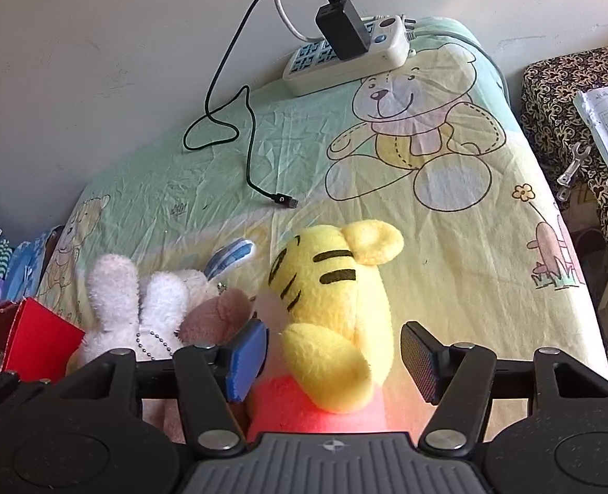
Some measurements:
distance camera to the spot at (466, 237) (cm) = 26
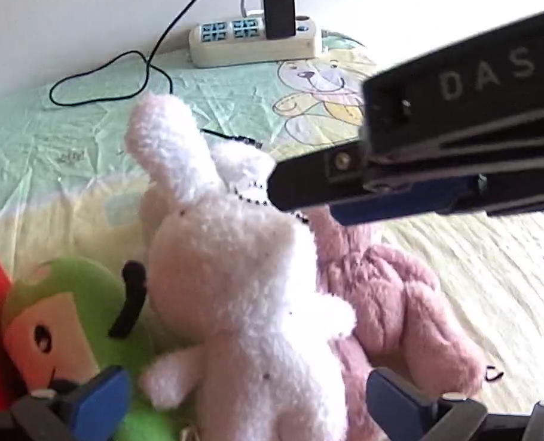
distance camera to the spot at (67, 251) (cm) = 32
